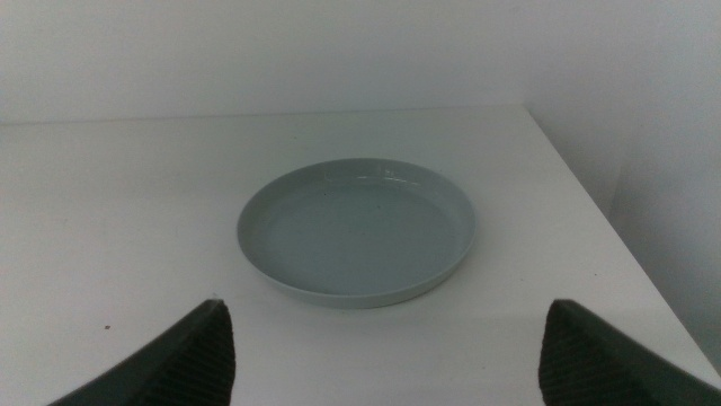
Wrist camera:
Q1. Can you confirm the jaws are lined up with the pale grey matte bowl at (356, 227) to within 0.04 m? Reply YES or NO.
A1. NO

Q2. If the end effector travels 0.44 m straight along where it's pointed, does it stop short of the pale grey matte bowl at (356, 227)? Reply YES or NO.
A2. NO

